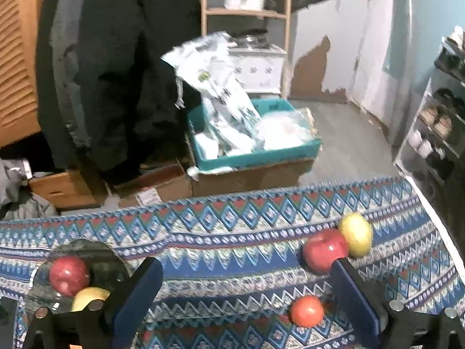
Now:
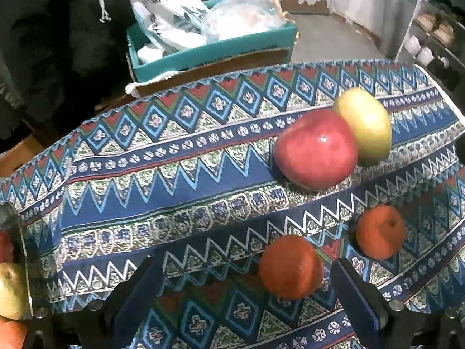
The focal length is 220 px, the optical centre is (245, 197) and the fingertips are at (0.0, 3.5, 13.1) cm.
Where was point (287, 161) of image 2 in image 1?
[310, 258]
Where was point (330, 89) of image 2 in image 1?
[339, 206]
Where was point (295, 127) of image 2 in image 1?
[316, 239]
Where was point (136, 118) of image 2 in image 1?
[217, 211]
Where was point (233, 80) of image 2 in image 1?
[280, 197]
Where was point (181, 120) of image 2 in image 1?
[246, 220]
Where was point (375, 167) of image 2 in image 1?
[360, 259]
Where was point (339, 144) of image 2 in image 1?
[339, 250]
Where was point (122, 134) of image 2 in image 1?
[206, 221]
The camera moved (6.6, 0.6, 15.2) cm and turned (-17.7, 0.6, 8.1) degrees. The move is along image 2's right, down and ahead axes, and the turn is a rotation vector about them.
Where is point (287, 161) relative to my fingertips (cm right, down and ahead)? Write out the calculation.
In image 1: (310, 258)
Lens distortion: too large to triangulate
Depth by eye ≈ 16.3 cm
Right of the camera = (x - centre x) × depth / focal length = (287 - 245) × 16.3 / 220 = 3.1 cm
Down from the camera = (y - centre y) × depth / focal length = (161 - 197) × 16.3 / 220 = -2.7 cm
From the fingertips = (right, down, depth) - fingertips = (3.1, -2.7, 16.3) - (0.0, 3.5, 13.1) = (3.1, -6.2, 3.2) cm
Between the fingers? no
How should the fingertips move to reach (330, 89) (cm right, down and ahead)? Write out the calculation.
In image 1: (339, 206)
Lens distortion: too large to triangulate
Depth by eye ≈ 24.5 cm
Right of the camera ≈ 11.1 cm
Down from the camera ≈ -14.0 cm
From the fingertips = (right, down, depth) - fingertips = (11.1, -14.0, 24.5) - (0.0, 3.5, 13.1) = (11.1, -17.5, 11.4) cm
Between the fingers? no
